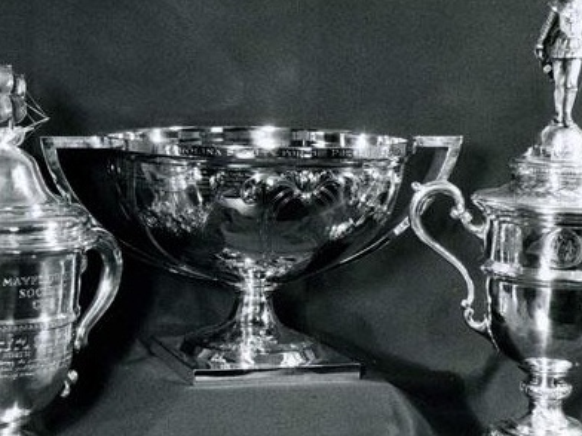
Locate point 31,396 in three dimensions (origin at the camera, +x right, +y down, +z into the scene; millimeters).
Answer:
(-283, 195, 1393)

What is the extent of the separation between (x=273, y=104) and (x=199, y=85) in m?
0.11

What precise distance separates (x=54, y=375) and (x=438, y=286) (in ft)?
2.27

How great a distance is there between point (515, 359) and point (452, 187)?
227mm

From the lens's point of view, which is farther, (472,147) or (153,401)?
(472,147)

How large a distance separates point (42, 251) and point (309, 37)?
62 centimetres

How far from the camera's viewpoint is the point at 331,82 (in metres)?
1.84

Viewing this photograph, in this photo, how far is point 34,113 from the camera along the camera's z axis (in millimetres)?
1699

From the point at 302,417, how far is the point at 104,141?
42 cm

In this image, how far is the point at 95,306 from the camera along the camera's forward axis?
148 cm

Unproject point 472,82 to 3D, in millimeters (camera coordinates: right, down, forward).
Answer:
(265, -198, 1872)

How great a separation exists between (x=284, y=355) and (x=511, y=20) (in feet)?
2.06

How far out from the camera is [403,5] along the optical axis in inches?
72.7

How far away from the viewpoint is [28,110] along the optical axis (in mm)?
1678

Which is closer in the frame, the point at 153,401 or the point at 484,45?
the point at 153,401

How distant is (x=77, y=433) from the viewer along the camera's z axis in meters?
1.55

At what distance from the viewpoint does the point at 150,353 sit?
1675 millimetres

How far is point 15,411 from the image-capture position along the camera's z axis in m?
1.39

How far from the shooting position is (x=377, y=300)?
189 centimetres

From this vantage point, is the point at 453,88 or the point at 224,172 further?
the point at 453,88

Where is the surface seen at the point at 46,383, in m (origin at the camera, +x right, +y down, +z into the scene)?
(-0.27, 0.18, 1.40)
